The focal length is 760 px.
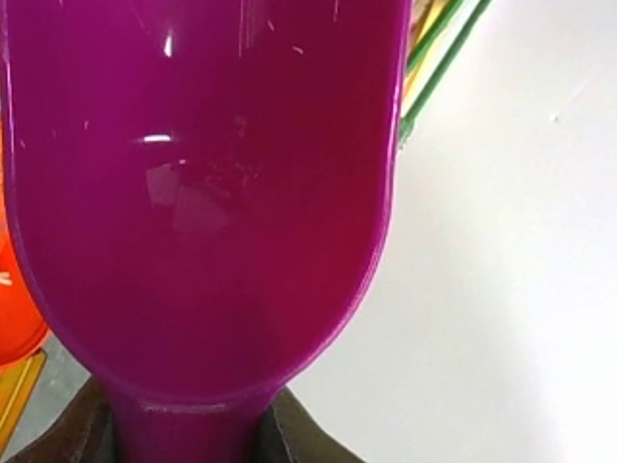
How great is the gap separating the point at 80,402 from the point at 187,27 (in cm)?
6.1

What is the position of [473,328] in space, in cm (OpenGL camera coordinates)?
(13.3, -8.1, -64.3)

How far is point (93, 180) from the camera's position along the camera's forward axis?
10.0 centimetres

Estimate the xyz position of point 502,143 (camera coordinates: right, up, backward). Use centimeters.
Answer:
(14.1, 6.4, -59.1)

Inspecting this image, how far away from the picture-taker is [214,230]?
104 millimetres

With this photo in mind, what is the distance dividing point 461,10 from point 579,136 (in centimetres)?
13.1

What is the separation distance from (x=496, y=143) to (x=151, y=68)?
521 millimetres

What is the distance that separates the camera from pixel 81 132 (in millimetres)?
98

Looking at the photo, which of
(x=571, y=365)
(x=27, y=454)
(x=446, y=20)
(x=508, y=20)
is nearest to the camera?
(x=27, y=454)

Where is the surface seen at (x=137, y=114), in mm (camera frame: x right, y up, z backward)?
(-23, 16, -99)

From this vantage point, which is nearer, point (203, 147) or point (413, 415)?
point (203, 147)

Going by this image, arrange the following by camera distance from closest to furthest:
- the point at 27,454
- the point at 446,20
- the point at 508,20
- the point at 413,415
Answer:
the point at 27,454
the point at 446,20
the point at 508,20
the point at 413,415

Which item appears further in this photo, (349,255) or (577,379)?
(577,379)

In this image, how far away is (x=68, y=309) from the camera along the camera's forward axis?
0.336 feet

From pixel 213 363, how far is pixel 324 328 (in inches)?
0.66

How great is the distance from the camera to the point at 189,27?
0.098 m

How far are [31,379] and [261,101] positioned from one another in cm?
42.2

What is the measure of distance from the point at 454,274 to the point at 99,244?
557mm

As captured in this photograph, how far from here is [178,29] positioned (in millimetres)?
98

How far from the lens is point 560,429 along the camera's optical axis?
63.1cm

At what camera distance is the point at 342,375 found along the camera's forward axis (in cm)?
71.8

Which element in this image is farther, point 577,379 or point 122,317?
point 577,379

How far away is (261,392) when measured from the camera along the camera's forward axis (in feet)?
0.358
